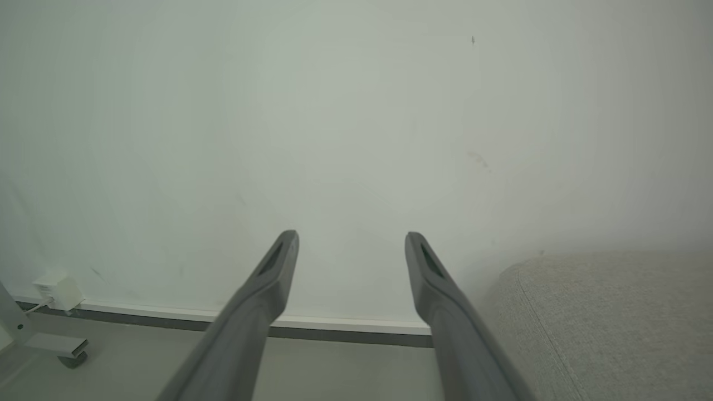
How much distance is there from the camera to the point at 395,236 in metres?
0.485

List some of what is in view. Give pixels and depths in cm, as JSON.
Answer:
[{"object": "seat", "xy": [613, 323], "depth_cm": 23.7}, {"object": "white wall socket", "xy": [56, 290], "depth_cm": 60.8}]

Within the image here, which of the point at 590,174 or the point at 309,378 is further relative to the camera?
the point at 309,378

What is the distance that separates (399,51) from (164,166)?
0.433 m

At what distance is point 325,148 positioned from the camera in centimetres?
42.9

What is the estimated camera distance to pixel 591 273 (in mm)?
296

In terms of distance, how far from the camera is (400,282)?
52.9 centimetres

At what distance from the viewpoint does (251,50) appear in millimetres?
376

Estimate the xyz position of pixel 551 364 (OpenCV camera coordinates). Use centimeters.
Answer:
(18.2, 14.8, 24.1)

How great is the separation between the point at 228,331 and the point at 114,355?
0.788 metres

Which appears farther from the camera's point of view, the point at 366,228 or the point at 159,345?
the point at 159,345

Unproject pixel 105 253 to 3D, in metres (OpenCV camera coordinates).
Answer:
(-0.548, 0.112, 0.583)

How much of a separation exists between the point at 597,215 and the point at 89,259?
3.342 feet

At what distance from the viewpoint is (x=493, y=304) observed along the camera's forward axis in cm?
34.7

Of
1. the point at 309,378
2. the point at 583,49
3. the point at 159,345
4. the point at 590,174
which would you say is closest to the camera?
the point at 583,49

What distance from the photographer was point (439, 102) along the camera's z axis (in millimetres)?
382

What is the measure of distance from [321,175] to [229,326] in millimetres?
387

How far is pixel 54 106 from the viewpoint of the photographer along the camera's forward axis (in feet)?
1.463
